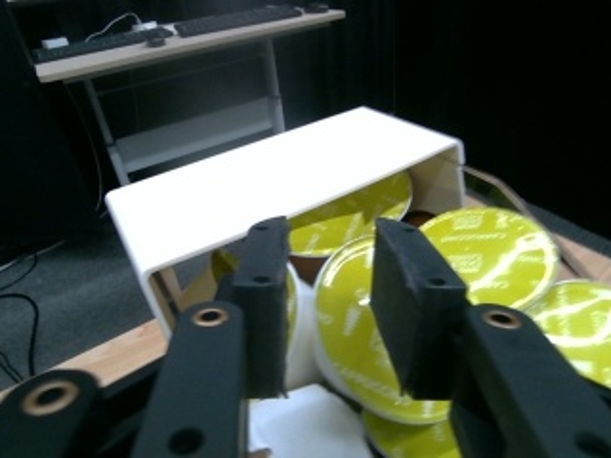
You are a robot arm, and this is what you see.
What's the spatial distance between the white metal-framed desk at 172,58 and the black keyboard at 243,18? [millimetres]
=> 361 millimetres
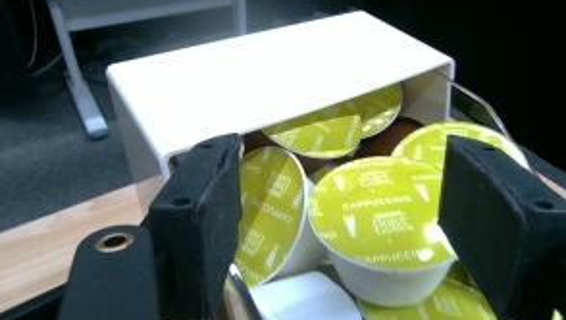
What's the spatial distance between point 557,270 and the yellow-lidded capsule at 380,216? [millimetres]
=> 61 millimetres
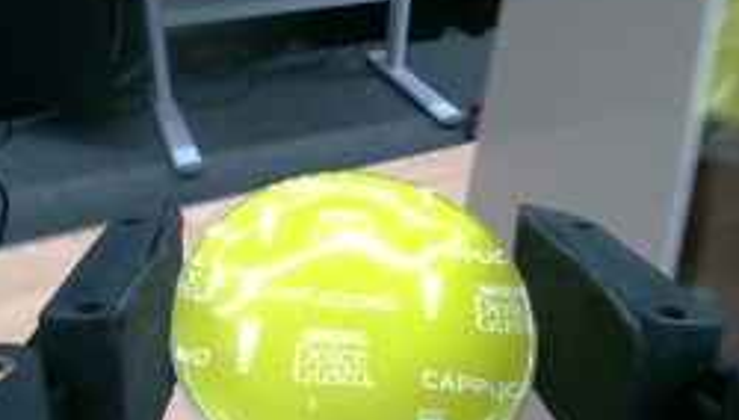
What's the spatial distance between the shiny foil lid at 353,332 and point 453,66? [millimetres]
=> 2097 millimetres
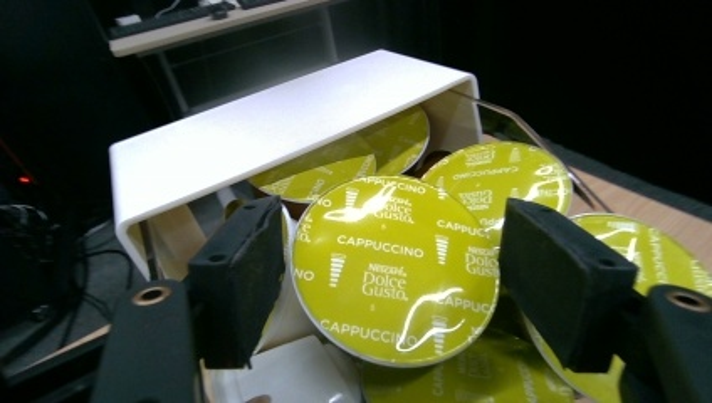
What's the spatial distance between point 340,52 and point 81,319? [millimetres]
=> 1648 millimetres
